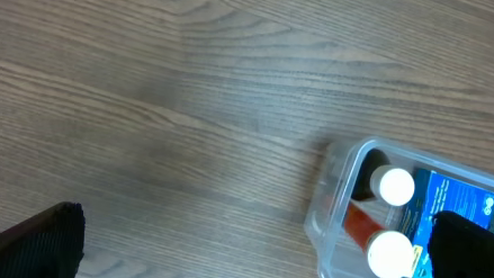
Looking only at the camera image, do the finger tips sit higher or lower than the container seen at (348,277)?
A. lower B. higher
B
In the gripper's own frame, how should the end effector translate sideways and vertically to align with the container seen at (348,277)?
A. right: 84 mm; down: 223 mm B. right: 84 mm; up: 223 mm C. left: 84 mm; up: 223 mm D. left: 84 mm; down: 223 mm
A
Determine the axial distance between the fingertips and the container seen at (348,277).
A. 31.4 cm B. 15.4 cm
B
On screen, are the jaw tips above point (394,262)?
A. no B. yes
B
